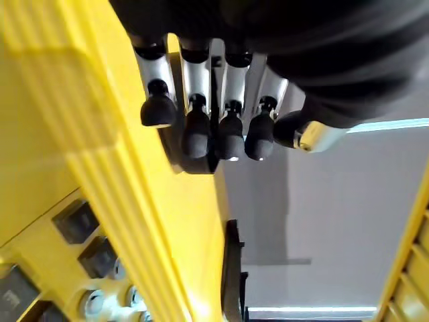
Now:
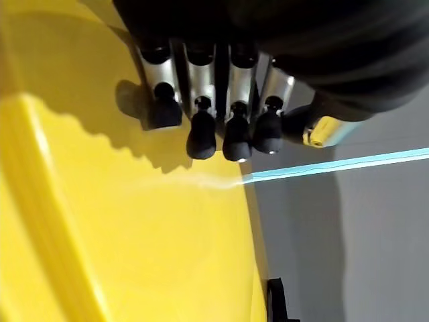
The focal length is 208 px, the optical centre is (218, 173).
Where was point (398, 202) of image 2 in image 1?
[322, 172]
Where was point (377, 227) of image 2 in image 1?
[306, 189]
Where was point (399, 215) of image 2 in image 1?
[321, 181]
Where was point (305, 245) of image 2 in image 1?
[254, 202]
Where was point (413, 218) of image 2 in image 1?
[331, 183]
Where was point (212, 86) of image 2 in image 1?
moved
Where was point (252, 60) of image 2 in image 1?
on the gripper
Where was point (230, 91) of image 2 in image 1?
moved
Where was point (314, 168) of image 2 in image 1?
hidden
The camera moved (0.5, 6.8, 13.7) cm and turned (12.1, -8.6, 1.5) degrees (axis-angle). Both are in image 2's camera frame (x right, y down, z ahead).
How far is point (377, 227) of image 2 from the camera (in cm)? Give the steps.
In image 1: (306, 189)
Lens distortion: small
Without the rotation = (306, 189) rotated by (-12.1, 8.6, -1.5) degrees = (351, 235)
Shift in x = 351 − 377 = -26 px
Pixels from centre = 351 − 218 = 133 px
Depth = (focal length × move right − pixels from centre × move ahead) / shift = (208 × 0.5 − 133 × 13.7) / (-26) = (104 − 1822.1) / (-26) = -1718.1 / (-26) = 66.1 cm
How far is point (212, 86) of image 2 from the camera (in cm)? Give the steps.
In image 1: it moved, so can't triangulate
Depth by eye ≈ 9.3 cm
